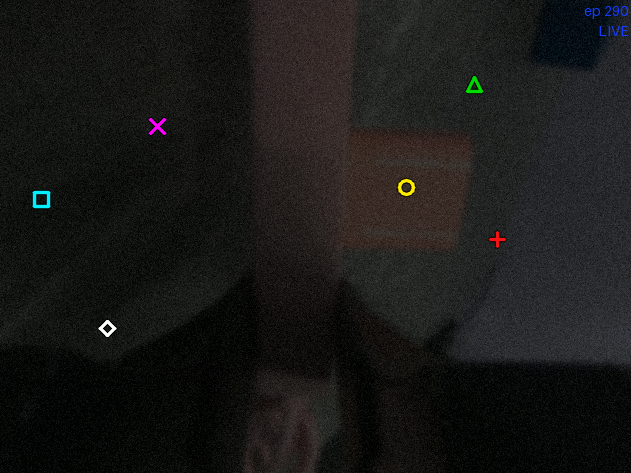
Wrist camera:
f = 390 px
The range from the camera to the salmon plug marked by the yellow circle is 4.9in.
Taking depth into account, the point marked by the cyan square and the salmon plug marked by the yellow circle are 4.3in apart.
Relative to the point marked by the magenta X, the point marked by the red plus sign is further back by 21.0in.
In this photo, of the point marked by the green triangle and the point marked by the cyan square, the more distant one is the point marked by the green triangle.
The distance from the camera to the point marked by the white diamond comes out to 5.7in.
